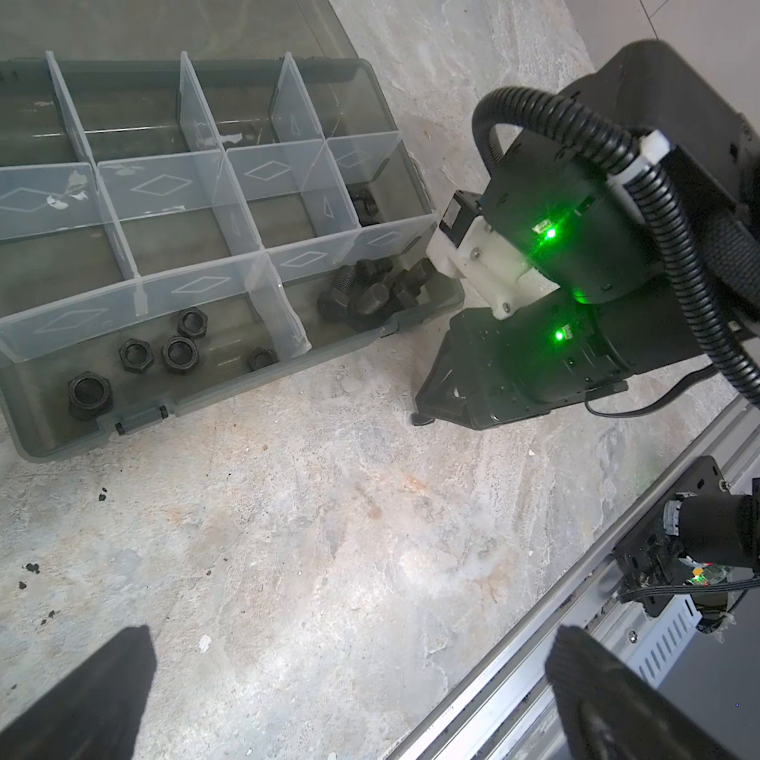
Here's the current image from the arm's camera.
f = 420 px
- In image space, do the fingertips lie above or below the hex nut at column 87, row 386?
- below
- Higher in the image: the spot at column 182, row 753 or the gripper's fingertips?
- the gripper's fingertips
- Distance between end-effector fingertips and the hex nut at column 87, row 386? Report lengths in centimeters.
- 22.7 centimeters
